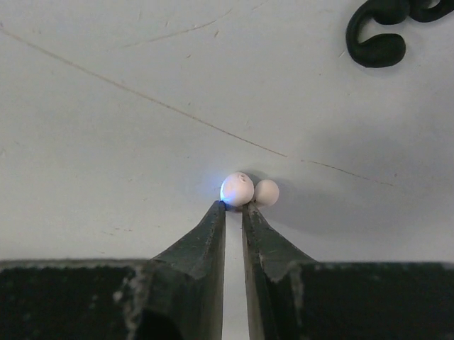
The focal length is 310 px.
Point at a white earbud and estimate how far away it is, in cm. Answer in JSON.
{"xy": [237, 190], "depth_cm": 14.1}
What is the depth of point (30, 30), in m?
0.10
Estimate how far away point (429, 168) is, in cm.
17.3
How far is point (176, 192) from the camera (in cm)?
14.6
